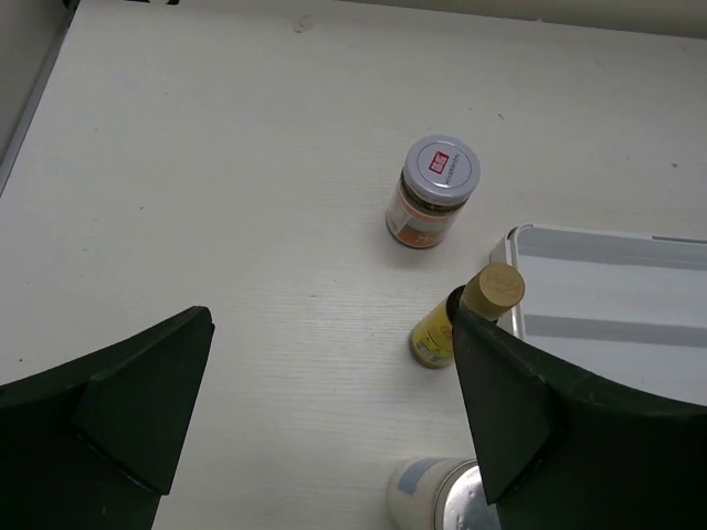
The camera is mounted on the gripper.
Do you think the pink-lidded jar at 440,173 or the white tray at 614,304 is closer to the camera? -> The pink-lidded jar
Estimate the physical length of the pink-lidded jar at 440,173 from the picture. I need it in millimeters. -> About 105 mm
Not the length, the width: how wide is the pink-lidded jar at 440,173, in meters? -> About 0.056 m
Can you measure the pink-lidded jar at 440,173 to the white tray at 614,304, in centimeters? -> About 22.1 cm
